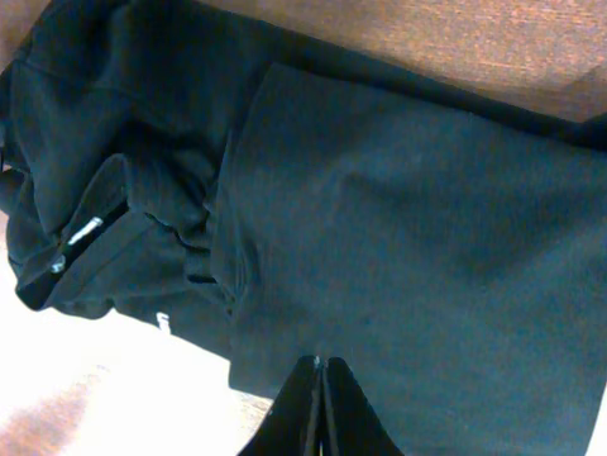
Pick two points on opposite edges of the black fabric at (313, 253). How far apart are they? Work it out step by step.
True span ~ 17.4 cm
Opposite edges: (286, 372), (361, 54)
Apparent span = sqrt((361 - 286)**2 + (372 - 54)**2) = 327 px
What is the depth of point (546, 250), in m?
0.179
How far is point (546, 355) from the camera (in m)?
0.190
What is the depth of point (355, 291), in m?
0.204
